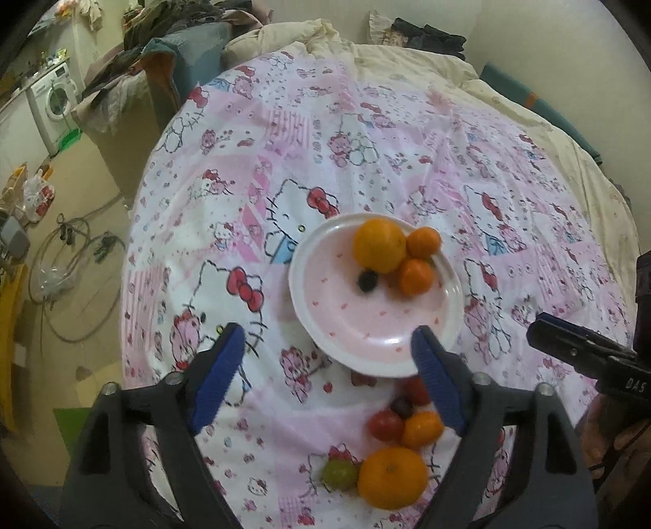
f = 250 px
Query: At which pixel can you see a pink plate, and how far away, in mm? Format: JSON
Result: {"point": [358, 326], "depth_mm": 253}
Query: Point to the rumpled cream duvet, then give the depth in mm. Format: JSON
Result: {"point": [366, 53], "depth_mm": 729}
Query: Say how far the spot at (186, 390) is from the green tomato at (340, 474). I need it in mm. Format: JSON
Result: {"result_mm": 170}
